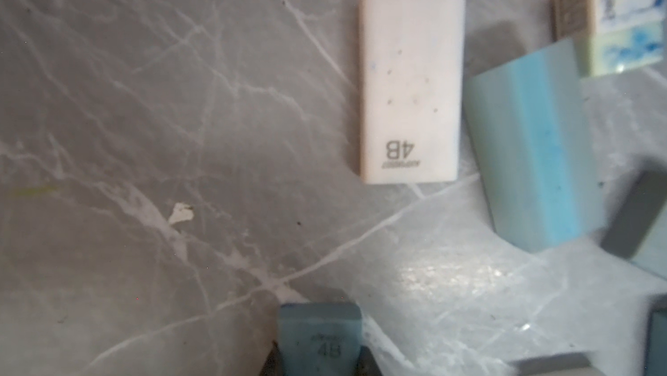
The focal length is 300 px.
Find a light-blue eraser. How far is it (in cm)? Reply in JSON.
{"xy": [528, 127], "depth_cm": 7.0}
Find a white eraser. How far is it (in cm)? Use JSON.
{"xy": [412, 16], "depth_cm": 7.0}
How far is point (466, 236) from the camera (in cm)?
9.0
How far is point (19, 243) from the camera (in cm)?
9.0
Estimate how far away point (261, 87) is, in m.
0.08
